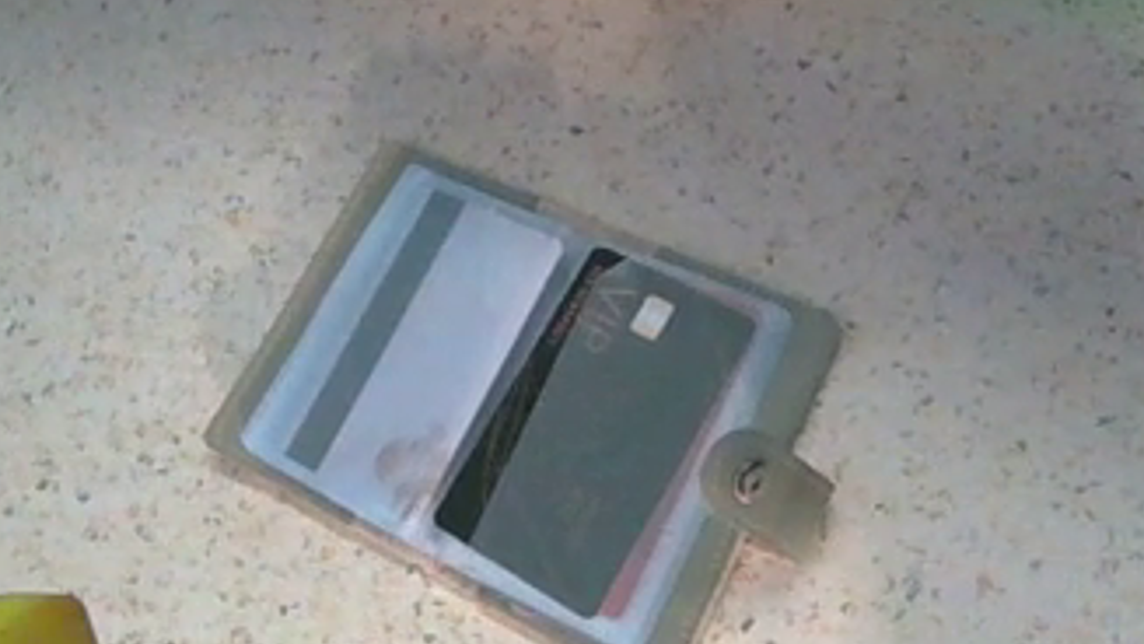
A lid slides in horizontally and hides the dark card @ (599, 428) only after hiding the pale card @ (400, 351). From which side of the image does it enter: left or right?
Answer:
Left.
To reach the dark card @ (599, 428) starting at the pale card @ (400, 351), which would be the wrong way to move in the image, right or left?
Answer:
Left.
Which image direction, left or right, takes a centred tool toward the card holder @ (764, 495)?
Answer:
Right.
